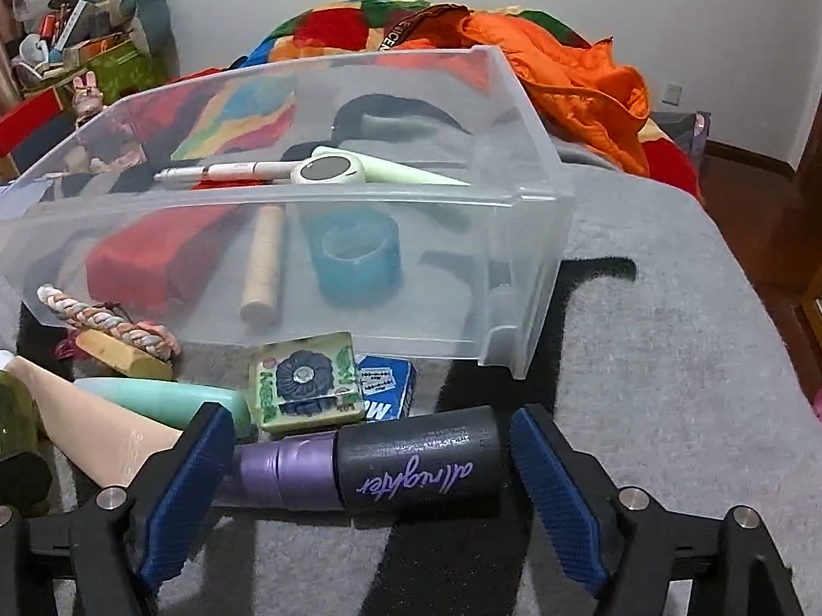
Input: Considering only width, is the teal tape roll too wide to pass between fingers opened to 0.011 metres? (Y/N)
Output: Y
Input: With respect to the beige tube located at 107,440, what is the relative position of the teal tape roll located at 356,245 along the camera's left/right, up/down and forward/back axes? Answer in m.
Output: Right 0.080 metres / up 0.060 metres / forward 0.005 metres
